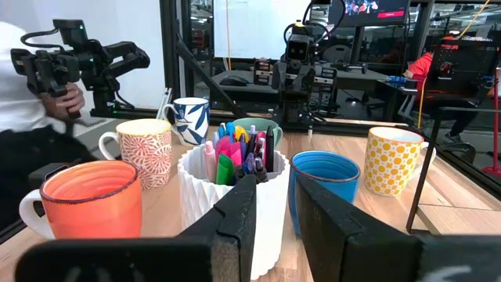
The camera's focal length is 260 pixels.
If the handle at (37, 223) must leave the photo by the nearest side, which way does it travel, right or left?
Left.

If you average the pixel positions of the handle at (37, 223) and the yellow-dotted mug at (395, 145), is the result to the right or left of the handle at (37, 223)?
Right.

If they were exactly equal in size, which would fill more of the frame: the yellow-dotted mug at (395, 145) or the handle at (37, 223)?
The handle.

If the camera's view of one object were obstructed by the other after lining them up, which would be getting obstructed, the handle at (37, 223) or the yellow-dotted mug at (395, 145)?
The yellow-dotted mug.

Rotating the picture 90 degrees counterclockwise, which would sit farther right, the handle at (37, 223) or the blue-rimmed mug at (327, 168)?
The handle.

